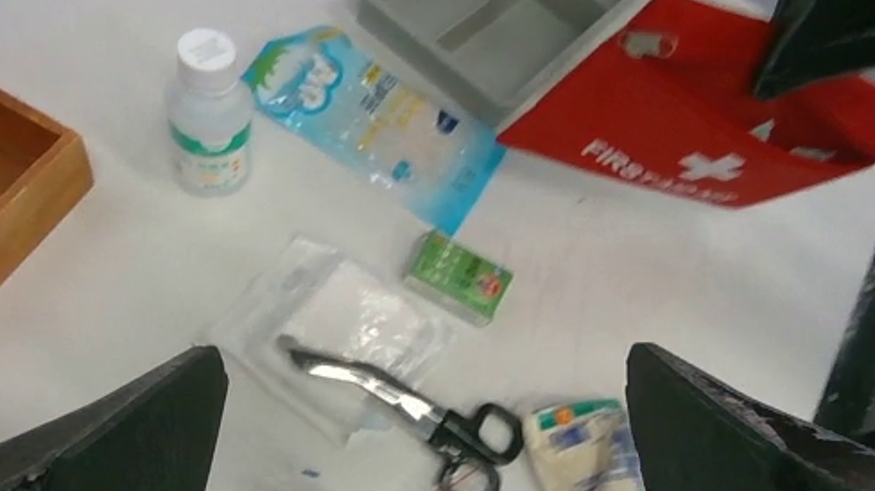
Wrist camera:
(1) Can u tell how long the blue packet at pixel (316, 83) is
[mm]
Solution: 170mm
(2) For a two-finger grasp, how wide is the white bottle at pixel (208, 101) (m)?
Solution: 0.043m
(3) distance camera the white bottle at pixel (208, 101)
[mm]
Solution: 354mm
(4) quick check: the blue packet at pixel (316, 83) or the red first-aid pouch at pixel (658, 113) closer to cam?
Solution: the red first-aid pouch
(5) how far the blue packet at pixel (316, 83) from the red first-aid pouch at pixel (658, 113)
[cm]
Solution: 21.9cm
